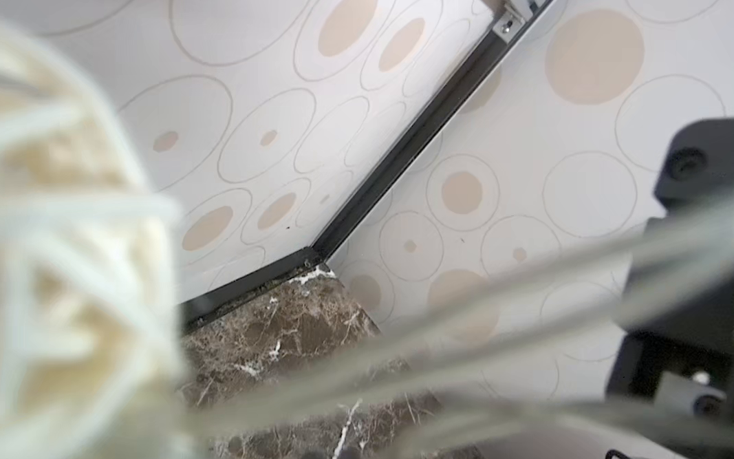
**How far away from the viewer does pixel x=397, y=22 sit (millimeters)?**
400 mm

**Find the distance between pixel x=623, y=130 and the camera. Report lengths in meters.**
0.583 m

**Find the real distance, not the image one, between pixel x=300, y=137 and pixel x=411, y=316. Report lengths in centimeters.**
39.9 cm

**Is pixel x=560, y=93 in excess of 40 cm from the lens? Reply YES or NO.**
YES

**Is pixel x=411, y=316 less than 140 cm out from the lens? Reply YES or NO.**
YES

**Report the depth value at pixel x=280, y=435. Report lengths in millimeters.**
460 mm

